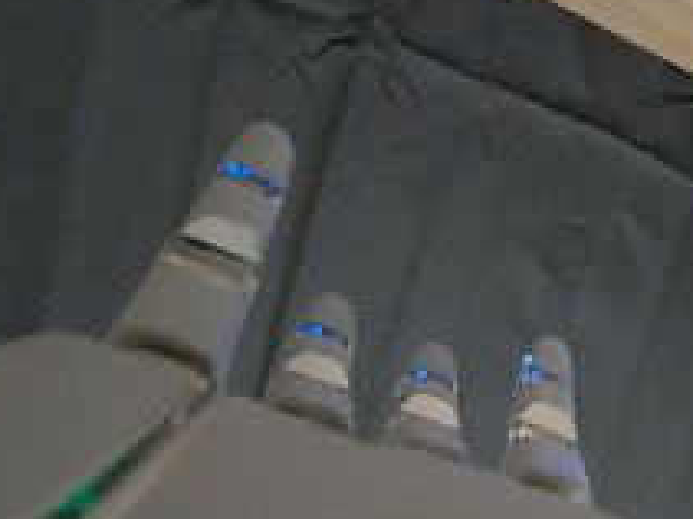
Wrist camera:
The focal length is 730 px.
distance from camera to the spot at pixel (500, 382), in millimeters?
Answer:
Roughly 757 millimeters.
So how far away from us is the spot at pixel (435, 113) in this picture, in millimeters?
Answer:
Its depth is about 677 millimeters.
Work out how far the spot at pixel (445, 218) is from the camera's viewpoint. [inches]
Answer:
27.7 inches or so.
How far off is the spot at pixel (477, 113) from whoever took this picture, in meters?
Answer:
The spot at pixel (477, 113) sits about 0.685 meters away.
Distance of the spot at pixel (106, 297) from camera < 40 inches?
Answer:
Yes.
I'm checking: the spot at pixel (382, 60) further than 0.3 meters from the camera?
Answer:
Yes.
